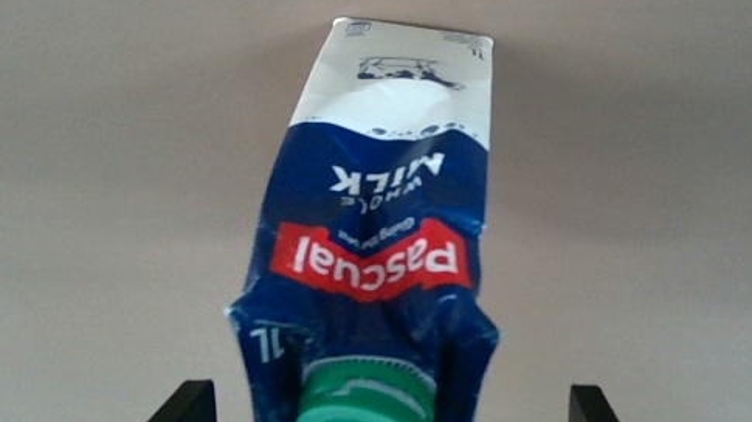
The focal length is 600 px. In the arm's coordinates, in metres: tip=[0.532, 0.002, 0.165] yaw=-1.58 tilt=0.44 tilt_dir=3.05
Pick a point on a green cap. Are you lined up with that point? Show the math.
Green cap: at (366, 410)
Going straight down, the gripper lands at: (398, 399)
Offset right in the picture: about -0.002 m
Offset up in the picture: about 0.034 m
Picture right, in the arm's axes = (cos(yaw), sin(yaw)) = (cos(-1.58), sin(-1.58)) = (-0.009, -1.000)
Picture up, in the arm's axes = (-sin(yaw), cos(yaw)) = (1.000, -0.009)
Move = offset right * picture right + offset up * picture up = -0.002 * (-0.009, -1.000) + 0.034 * (1.000, -0.009) = (0.034, 0.002) m
Goal = tip + move = (0.532, 0.002) + (0.034, 0.002) = (0.566, 0.004) m
Distance to move = sqrt(0.034^2 + 0.002^2) = 0.034 m
Lined up (within 0.02 m)? 0.034 >= 0.02, so no
